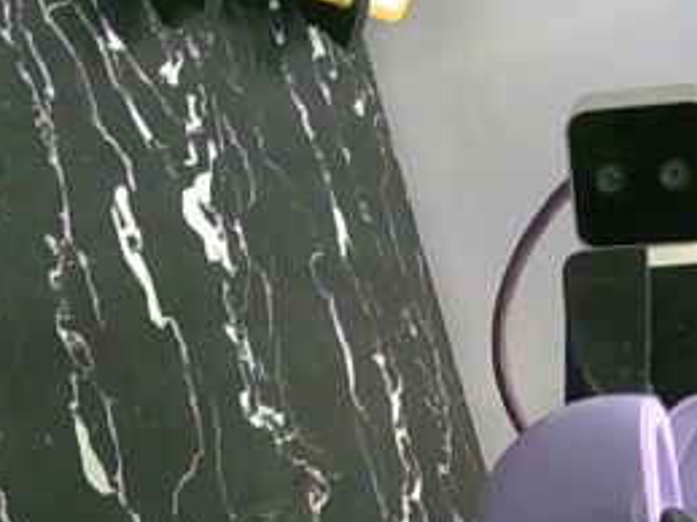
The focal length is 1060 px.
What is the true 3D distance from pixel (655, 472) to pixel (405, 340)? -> About 44.4 centimetres.
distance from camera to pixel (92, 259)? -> Close to 37.1 centimetres.
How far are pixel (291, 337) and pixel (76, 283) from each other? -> That's roughly 13.8 centimetres.
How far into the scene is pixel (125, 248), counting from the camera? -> It's 38.9 centimetres away.
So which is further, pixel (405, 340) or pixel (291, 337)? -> Farther: pixel (405, 340)
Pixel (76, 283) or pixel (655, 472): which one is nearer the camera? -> Pixel (655, 472), by the look of it.
